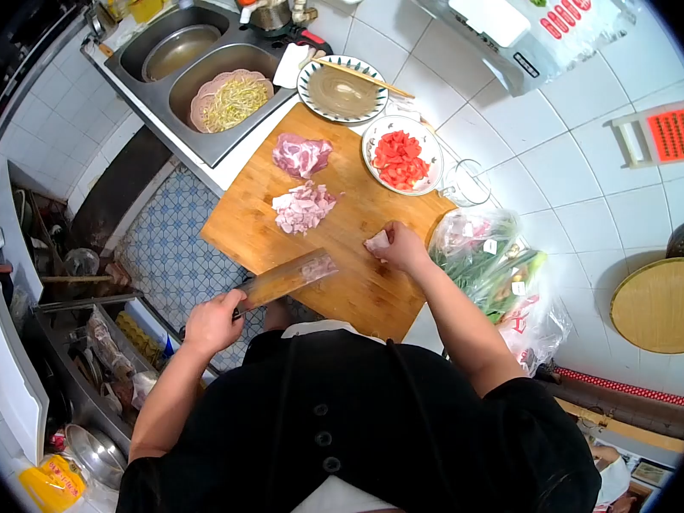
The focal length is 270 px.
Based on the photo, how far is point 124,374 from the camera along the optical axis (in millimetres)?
643

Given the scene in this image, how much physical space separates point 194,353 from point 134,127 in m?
1.48

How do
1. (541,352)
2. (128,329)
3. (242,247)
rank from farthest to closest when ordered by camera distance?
(128,329), (541,352), (242,247)

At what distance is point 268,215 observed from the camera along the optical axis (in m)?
0.49

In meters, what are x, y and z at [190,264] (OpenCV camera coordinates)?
(-0.763, 0.041, 1.180)

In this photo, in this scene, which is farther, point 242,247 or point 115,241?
point 115,241

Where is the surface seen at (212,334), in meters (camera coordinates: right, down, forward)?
(-0.196, 0.117, 0.353)

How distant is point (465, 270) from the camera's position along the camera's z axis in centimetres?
51.4

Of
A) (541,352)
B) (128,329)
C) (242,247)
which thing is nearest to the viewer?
(242,247)

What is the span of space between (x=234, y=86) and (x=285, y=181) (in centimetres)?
40.9

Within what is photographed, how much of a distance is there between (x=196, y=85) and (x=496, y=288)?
0.98m

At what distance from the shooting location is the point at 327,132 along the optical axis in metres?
0.53

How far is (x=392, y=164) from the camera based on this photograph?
0.52 m

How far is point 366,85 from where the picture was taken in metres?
0.51

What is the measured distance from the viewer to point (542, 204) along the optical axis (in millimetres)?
475

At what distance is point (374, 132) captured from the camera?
0.52 meters

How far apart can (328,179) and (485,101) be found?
1.206 feet

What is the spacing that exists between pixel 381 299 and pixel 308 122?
410mm

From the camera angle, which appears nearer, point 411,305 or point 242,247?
point 242,247

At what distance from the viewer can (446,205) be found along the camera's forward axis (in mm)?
580

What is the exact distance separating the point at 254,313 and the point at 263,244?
85.3cm

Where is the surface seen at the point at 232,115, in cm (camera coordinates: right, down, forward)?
(-29.3, -38.2, 59.7)

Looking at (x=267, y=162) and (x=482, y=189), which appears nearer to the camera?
(x=267, y=162)
